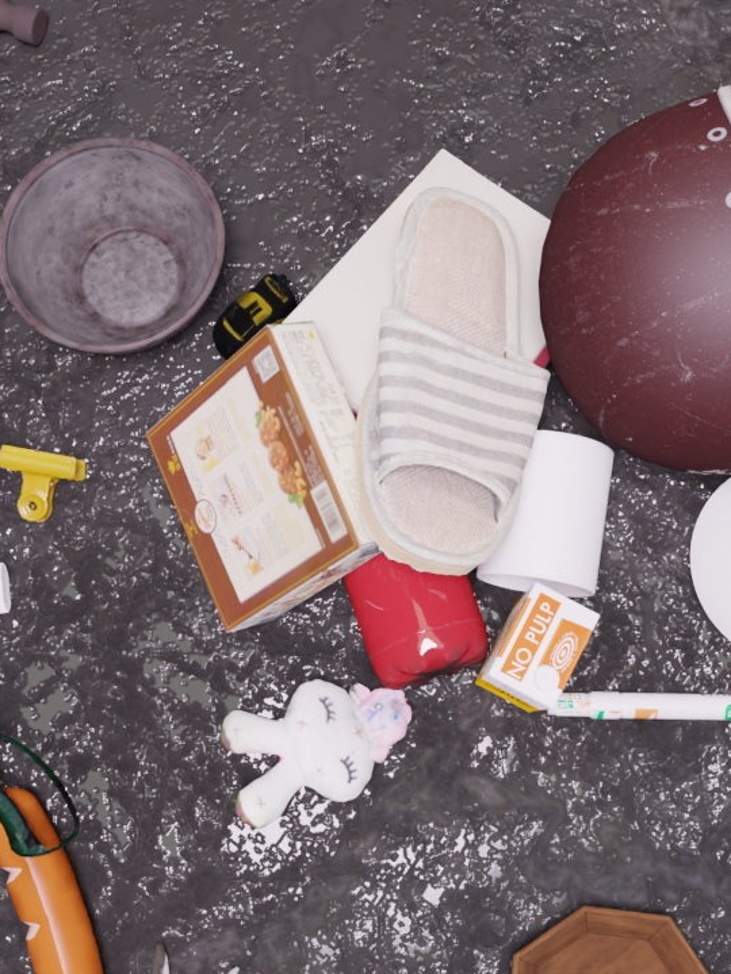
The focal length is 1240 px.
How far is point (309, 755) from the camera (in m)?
0.753
